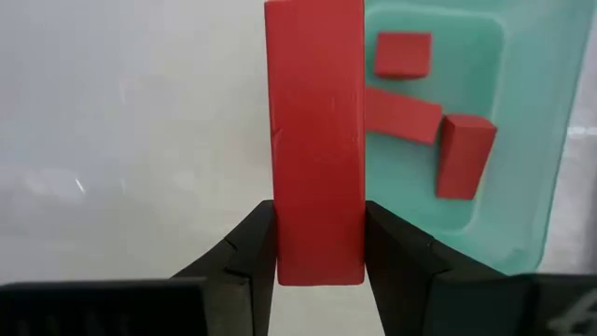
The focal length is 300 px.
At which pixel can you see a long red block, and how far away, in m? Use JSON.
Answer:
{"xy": [313, 140], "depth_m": 0.094}

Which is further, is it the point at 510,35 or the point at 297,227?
the point at 510,35

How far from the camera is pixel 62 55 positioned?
0.885 ft

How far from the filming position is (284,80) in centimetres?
9.2

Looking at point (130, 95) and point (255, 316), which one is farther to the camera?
point (130, 95)

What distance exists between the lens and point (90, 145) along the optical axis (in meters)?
0.273

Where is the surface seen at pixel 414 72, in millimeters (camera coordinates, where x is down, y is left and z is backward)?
(-69, -89, -226)

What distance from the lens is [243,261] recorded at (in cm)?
6.4

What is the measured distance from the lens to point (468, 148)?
0.754 ft

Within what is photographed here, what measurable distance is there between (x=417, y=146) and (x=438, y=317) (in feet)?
0.673

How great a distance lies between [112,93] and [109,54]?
3.5 cm

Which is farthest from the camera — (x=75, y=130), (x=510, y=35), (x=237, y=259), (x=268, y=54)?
(x=75, y=130)

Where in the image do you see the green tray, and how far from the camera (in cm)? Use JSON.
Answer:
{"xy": [527, 140], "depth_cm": 23.7}

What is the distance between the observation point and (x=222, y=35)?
0.255 metres

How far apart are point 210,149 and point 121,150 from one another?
83mm

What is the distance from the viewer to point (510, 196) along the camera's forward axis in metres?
0.241

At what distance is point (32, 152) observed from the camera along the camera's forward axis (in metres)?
0.279

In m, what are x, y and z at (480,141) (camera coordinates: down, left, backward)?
(-0.018, -0.140, -0.228)

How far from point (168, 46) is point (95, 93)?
0.264 feet
